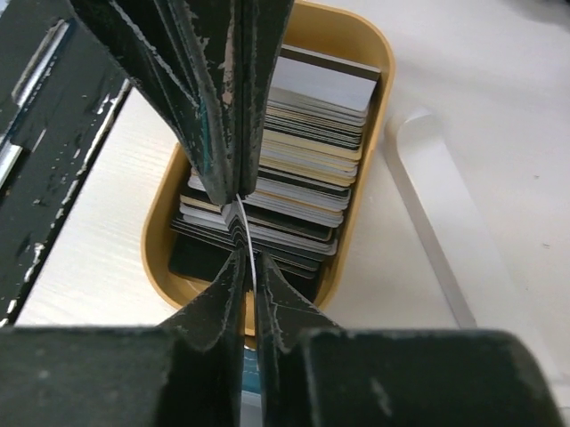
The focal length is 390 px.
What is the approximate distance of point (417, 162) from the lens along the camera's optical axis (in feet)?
0.751

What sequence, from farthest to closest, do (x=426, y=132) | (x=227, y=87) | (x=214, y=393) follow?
(x=426, y=132) → (x=227, y=87) → (x=214, y=393)

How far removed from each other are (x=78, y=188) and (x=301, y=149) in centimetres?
14.6

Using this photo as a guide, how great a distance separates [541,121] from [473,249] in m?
0.110

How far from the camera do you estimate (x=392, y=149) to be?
0.235 meters

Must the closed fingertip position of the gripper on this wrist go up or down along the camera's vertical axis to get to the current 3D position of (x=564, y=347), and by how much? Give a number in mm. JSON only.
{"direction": "down", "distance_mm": 57}

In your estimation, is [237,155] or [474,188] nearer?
[237,155]

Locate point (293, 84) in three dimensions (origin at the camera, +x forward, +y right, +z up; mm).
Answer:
(210, 4, 70)

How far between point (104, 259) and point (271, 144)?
12.3 centimetres

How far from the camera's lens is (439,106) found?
0.261 meters

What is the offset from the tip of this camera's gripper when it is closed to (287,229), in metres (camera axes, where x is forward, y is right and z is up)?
(0.058, 0.014, 0.009)

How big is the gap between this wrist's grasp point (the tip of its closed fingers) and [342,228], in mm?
75

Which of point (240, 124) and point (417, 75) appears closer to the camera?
point (240, 124)

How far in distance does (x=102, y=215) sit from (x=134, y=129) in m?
0.062

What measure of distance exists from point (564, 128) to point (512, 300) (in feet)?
0.412

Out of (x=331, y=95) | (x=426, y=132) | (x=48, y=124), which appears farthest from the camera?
(x=48, y=124)

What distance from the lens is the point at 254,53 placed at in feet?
0.307

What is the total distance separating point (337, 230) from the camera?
0.685 ft

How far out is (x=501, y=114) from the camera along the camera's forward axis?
0.855 feet

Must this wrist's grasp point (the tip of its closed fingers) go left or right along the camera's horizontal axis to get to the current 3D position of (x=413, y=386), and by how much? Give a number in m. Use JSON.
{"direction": "right", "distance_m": 0.024}

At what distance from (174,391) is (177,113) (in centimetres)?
9.7

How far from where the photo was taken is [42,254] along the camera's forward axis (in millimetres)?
228

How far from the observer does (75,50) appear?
0.868ft

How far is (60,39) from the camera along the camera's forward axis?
264 millimetres

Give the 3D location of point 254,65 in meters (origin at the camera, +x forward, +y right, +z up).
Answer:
(0.096, -0.008, 0.037)

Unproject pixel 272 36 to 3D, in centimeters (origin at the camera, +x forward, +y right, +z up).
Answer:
(9.4, -0.3, 4.4)

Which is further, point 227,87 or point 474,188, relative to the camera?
point 474,188
